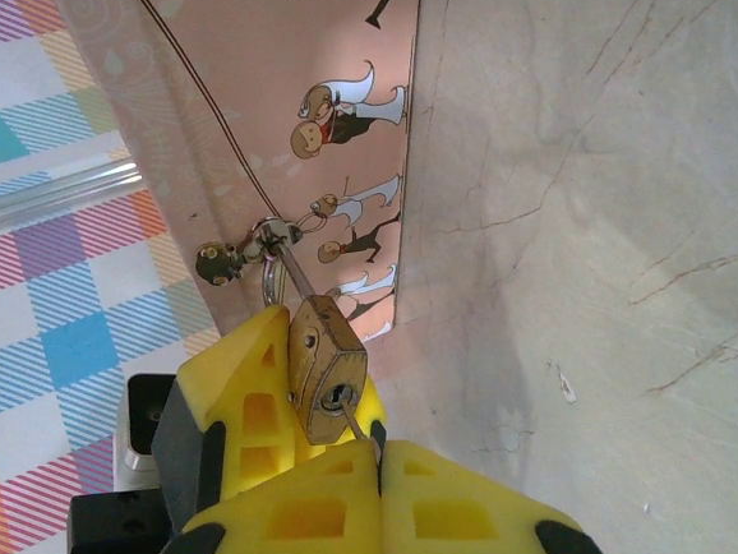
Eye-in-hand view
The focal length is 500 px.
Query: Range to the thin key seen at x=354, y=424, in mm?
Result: 135 millimeters
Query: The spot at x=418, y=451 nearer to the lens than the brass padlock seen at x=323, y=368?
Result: Yep
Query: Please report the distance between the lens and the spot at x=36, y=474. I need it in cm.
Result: 63 centimeters
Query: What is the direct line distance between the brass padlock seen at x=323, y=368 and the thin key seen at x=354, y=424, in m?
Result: 0.02 meters
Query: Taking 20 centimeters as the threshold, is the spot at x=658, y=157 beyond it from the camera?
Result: Nope
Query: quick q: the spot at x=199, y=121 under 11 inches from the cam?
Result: Yep
